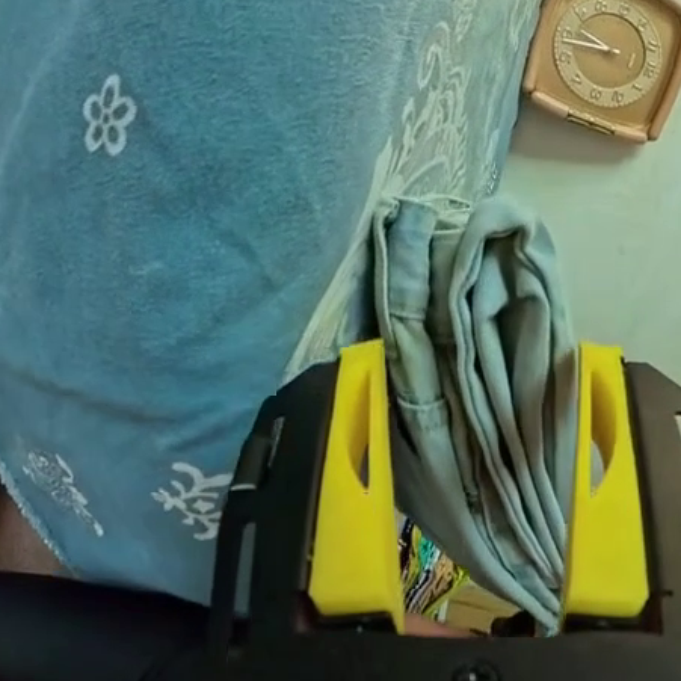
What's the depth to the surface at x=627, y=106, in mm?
1043
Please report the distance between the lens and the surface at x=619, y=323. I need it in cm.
141
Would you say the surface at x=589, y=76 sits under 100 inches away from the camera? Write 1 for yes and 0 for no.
1
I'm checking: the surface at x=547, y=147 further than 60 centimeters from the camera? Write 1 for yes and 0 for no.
1
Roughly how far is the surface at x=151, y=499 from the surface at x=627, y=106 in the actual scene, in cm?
155
